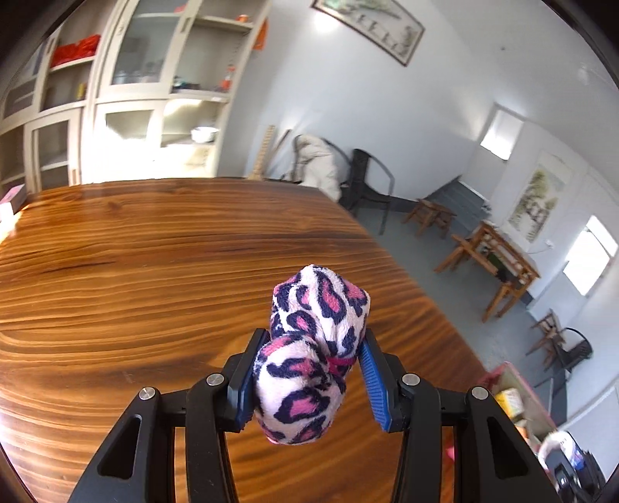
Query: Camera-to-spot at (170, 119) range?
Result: 43.1 inches.
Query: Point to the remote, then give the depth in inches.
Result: Not found.
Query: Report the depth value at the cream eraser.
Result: Not found.
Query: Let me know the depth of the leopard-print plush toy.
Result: 3.4 inches.
